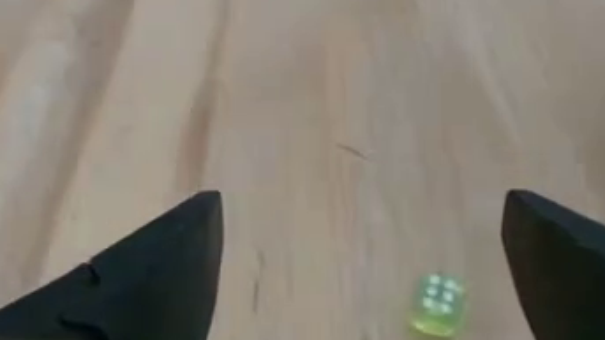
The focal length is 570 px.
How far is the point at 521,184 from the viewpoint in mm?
209

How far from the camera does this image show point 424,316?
17.6cm

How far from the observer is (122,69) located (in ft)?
0.821

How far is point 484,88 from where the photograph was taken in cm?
23.9

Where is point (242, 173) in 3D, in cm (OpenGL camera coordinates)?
(-2.2, -0.1, -21.6)

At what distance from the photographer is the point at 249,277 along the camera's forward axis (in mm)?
190

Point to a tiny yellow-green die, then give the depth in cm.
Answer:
[438, 305], 17.6 cm

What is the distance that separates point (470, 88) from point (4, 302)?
0.187 metres

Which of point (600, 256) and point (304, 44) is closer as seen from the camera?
point (600, 256)

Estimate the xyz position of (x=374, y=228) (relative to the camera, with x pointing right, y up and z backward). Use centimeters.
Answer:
(2.5, -2.0, -20.0)

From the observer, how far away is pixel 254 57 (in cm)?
25.4

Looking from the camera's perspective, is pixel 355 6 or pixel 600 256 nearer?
pixel 600 256

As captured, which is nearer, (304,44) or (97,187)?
(97,187)

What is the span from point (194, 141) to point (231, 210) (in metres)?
0.036

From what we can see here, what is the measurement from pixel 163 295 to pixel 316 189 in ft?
0.442

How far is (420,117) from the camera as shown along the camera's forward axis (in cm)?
23.0

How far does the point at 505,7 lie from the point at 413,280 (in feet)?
0.504

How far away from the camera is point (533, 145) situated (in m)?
0.220
